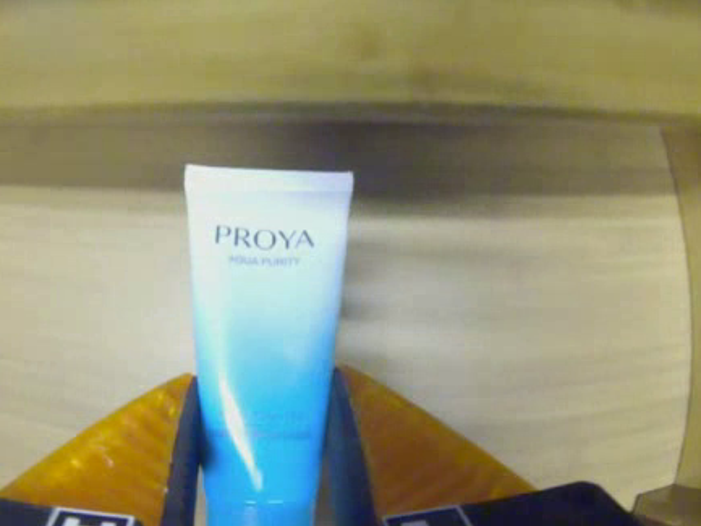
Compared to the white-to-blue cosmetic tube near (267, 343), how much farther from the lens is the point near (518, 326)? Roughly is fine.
Roughly 14 cm.
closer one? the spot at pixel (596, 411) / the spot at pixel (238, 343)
The spot at pixel (238, 343).
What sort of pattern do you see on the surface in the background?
Light wood grain
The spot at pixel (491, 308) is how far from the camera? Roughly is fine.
Roughly 26 cm.
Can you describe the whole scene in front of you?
My gripper's two orange fingers with dark pads are holding a cosmetic tube that fades from white to blue and has PROYA printed on it. Behind it are pale, wood-coloured surfaces, with a shadowed strip beneath a wooden edge near the top. No other loose objects are plainly in view.
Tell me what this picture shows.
It shows a white-and-blue PROYA tube held between the orange fingers of my gripper, in front of a pale wooden surface.
